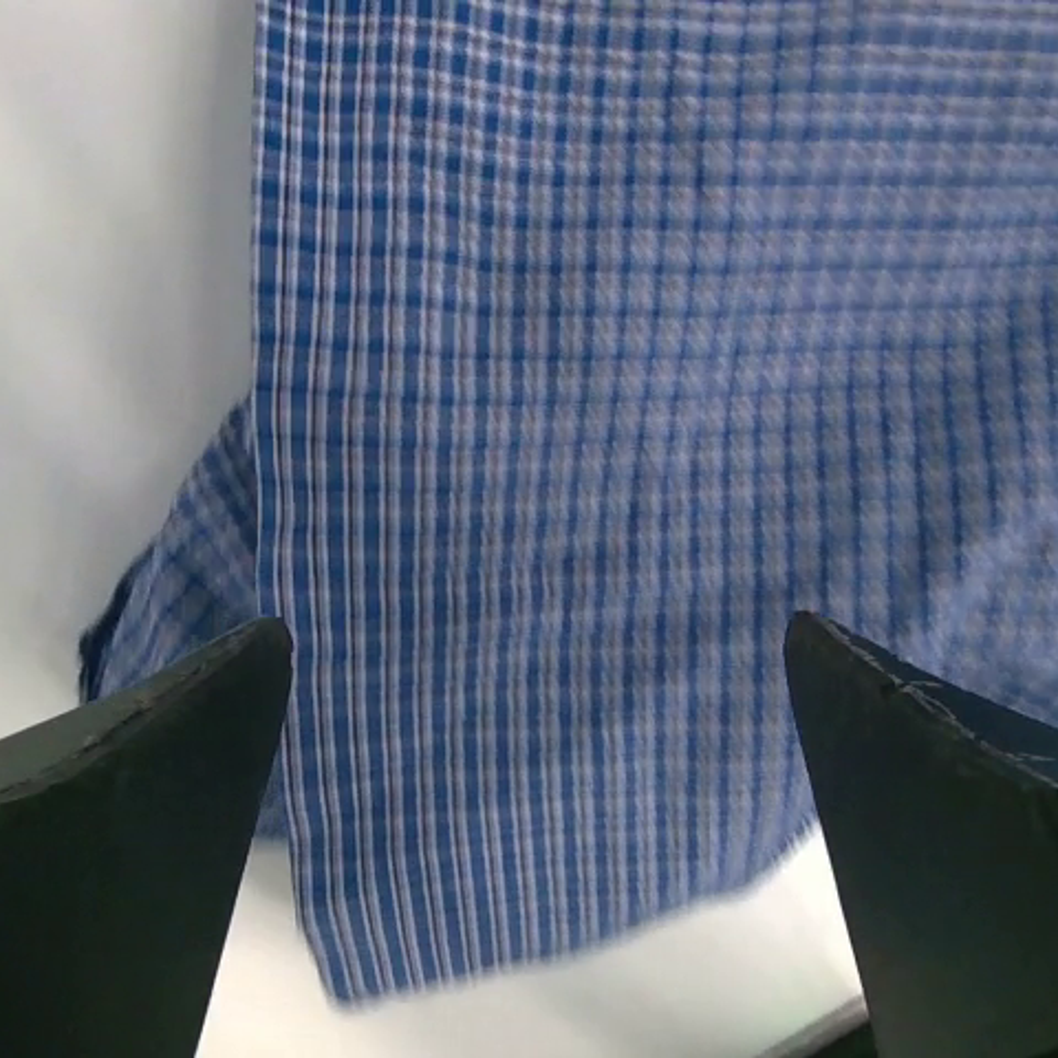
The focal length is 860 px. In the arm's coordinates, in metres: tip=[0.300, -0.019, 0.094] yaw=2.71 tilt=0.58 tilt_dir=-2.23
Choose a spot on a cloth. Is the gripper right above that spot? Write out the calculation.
Cloth: pixel (682, 325)
Spot straight below the gripper: (497, 523)
Gap right in the image ≈ 0.048 m
Gap up in the image ≈ 0.046 m
Image right, in the arm's axes = (cos(yaw), sin(yaw)) = (cos(2.71), sin(2.71)) = (-0.908, 0.418)
Image up, in the arm's axes = (-sin(yaw), cos(yaw)) = (-0.418, -0.908)
Move = gap right · image right + gap up · image up = 0.048 · (-0.908, 0.418) + 0.046 · (-0.418, -0.908) = (-0.063, -0.022) m
New position = tip + move = (0.300, -0.019) + (-0.063, -0.022) = (0.237, -0.041) m
Length of the move = √((-0.063)² + (-0.022)²) = 0.067 m
Lined up (within 0.02 m)? 0.067 ≥ 0.02, so no
